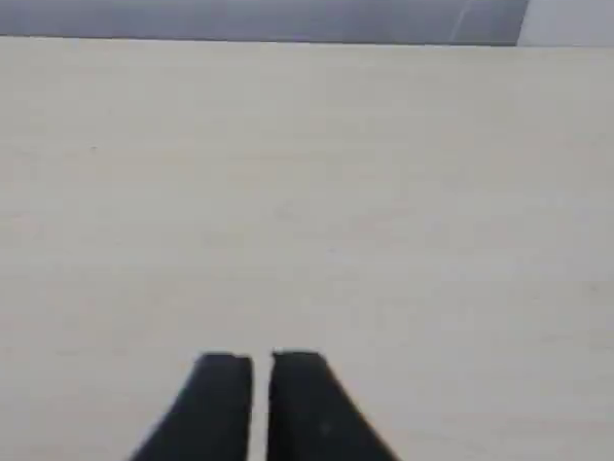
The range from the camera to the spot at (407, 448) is 36 cm.
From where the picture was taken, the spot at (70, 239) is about 45 cm away.
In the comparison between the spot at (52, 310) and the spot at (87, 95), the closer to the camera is the spot at (52, 310).
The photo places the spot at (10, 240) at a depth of 45 cm.
